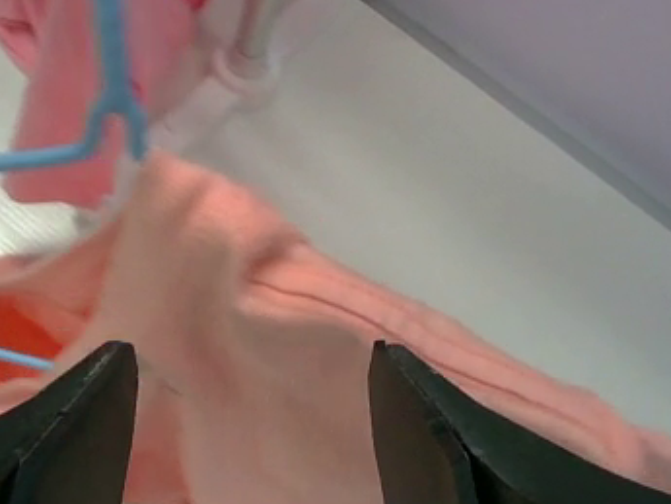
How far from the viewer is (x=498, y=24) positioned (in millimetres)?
697

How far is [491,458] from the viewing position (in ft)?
0.291

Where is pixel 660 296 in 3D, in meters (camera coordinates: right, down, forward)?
(0.273, 0.038, 0.680)

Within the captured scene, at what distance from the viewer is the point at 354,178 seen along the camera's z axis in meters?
0.633

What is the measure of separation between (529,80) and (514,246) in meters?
0.168

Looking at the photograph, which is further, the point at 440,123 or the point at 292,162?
the point at 440,123

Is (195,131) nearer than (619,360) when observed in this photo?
Yes

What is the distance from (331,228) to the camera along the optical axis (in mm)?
608

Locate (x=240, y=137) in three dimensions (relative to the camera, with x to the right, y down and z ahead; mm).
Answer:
(-77, -93, 615)

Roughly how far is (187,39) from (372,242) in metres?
0.222

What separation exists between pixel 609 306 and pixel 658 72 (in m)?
0.194

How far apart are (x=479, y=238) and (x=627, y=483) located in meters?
0.574

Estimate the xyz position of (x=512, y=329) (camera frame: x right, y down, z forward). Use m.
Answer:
(0.138, 0.061, 0.622)

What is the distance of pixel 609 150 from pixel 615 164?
1.4 cm

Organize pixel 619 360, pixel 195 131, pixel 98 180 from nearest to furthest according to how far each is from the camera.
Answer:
pixel 98 180 → pixel 195 131 → pixel 619 360

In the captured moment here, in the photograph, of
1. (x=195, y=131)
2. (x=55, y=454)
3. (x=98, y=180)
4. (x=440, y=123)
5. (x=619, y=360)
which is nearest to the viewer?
(x=55, y=454)

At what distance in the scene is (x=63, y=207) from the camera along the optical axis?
21.49 inches

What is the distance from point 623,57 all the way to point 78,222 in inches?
18.09

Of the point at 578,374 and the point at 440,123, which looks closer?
the point at 578,374

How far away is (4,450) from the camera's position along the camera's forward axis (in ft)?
0.283

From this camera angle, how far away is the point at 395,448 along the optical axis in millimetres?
121

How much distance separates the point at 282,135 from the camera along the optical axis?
2.062ft

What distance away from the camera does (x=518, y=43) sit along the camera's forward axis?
700 mm
